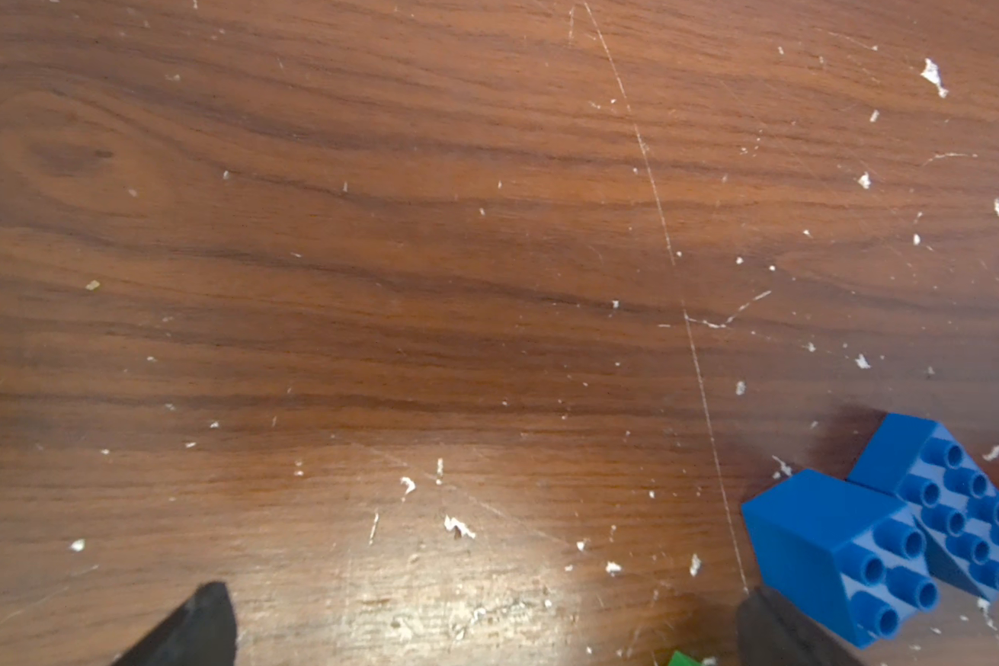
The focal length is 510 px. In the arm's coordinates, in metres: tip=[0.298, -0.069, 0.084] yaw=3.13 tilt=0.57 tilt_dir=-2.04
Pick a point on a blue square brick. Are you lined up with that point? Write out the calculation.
Blue square brick: pixel (837, 540)
Going straight down, the gripper lands at: (422, 470)
Error right in the picture ≈ 0.120 m
Error up in the picture ≈ -0.020 m
Picture right, in the arm's axes = (cos(yaw), sin(yaw)) = (cos(3.13), sin(3.13)) = (-1.000, 0.012)
Picture up, in the arm's axes = (-sin(yaw), cos(yaw)) = (-0.012, -1.000)
Move = error right · picture right + error up · picture up = 0.120 · (-1.000, 0.012) + (-0.020) · (-0.012, -1.000) = (-0.120, 0.021) m
Goal = tip + move = (0.298, -0.069) + (-0.120, 0.021) = (0.178, -0.048) m
Length of the move = √((-0.120)² + 0.021²) = 0.122 m
Lined up (within 0.02 m)? 0.122 ≥ 0.02, so no
